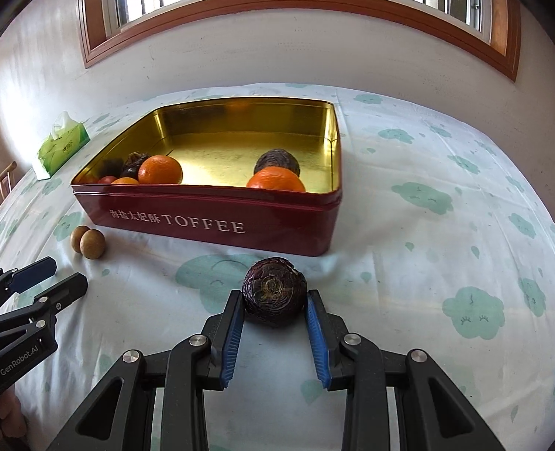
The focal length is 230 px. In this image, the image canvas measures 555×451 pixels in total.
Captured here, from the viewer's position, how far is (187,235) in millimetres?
155

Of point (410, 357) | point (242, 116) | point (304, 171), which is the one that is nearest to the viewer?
point (410, 357)

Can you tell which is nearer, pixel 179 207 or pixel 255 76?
pixel 179 207

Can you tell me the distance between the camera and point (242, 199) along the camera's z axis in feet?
0.403

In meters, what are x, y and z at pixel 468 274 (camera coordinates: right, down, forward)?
(0.153, 0.036, 0.131)

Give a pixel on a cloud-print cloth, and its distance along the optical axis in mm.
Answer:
(441,246), 150 mm

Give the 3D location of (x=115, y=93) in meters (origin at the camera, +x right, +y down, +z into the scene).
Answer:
(-0.628, -0.532, 0.611)

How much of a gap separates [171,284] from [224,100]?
223 mm

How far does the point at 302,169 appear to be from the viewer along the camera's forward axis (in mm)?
216

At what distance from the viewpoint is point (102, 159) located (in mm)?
184

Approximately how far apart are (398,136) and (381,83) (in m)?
0.355

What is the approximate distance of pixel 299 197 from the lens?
11.6cm

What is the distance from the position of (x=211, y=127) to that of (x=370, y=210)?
225 mm

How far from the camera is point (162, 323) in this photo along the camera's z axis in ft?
0.381

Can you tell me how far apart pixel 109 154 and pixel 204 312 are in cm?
20.7

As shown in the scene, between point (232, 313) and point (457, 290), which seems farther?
point (457, 290)

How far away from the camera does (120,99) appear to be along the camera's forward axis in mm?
629

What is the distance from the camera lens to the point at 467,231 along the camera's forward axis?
0.161 metres

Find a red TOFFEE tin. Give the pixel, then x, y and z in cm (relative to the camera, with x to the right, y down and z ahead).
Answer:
(216, 224), at (-3.8, -0.1, 14.1)
